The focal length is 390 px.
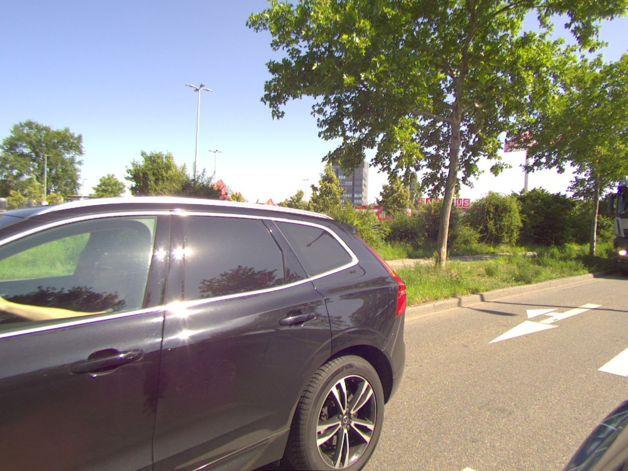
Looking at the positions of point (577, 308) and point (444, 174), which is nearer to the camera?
point (577, 308)

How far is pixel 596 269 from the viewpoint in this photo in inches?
571

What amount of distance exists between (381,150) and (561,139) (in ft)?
51.5

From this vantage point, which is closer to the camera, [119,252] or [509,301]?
[119,252]

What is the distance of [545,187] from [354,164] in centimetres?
3100

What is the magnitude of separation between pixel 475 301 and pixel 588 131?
1608 centimetres

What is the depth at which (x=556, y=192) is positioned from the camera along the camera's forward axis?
116 ft

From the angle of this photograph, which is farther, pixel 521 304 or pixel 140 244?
pixel 521 304

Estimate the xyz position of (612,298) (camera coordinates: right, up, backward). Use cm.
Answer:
(690, -140, -934)

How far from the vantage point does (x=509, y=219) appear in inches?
1109

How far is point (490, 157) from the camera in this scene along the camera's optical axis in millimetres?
13454

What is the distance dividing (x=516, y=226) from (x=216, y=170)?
22.1 metres

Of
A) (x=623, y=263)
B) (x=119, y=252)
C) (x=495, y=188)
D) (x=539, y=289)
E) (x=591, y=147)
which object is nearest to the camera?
(x=119, y=252)

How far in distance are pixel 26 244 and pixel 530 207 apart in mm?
35587

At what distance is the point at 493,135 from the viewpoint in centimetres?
1207

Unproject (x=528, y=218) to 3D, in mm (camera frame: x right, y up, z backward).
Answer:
(17144, 1320, -31871)

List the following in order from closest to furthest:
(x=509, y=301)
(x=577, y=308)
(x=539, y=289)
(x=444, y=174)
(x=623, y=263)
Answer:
(x=577, y=308) < (x=509, y=301) < (x=539, y=289) < (x=444, y=174) < (x=623, y=263)

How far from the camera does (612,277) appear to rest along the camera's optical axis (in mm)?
13981

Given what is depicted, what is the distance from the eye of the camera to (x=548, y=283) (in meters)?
11.3

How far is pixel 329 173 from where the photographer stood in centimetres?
2882

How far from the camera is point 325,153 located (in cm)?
934

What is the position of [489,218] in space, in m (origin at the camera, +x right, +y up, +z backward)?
(12.43, 1.16, -28.14)

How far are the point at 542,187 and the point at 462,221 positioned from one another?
50.9 feet
